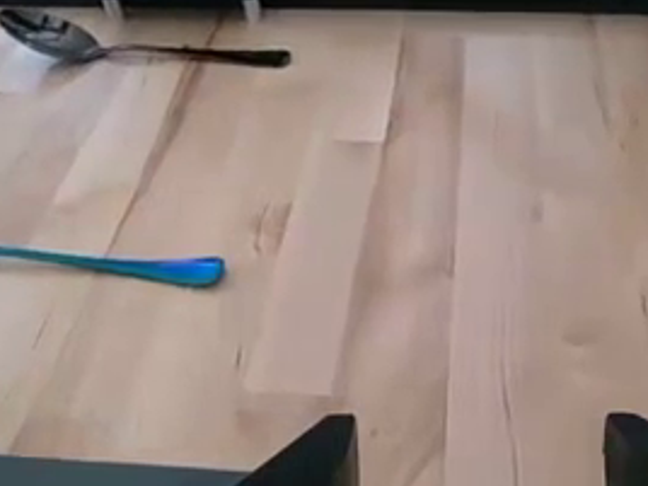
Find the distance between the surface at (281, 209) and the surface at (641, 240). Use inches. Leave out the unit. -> 7.7
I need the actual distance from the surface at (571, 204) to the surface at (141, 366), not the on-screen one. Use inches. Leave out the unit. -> 9.4
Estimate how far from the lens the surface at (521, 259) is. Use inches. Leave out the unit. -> 15.5
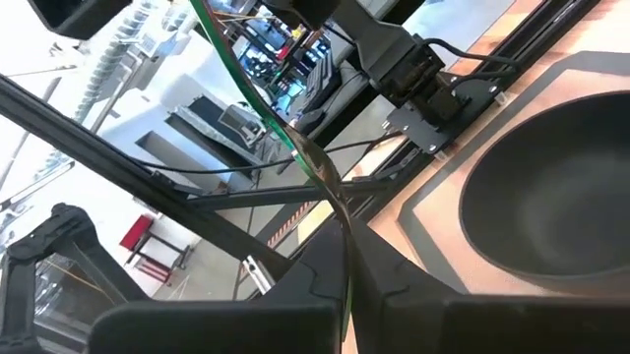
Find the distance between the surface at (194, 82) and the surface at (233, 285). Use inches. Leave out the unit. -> 127.5
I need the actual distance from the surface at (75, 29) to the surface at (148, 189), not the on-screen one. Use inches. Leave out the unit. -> 13.3
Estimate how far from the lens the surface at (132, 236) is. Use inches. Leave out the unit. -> 195.8
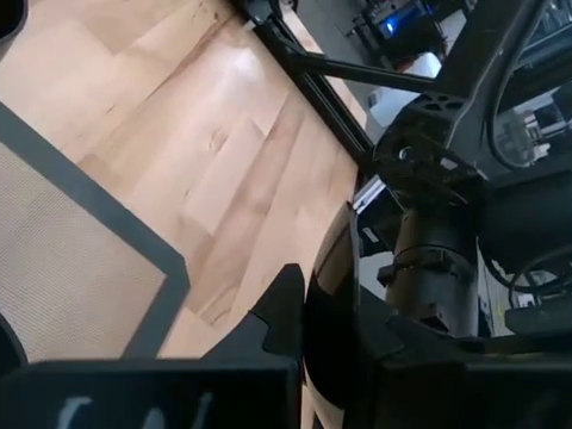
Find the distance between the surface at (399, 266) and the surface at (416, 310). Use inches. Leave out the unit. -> 1.5
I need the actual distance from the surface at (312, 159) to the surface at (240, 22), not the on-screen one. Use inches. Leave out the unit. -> 8.9
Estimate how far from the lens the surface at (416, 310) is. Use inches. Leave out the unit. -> 8.4
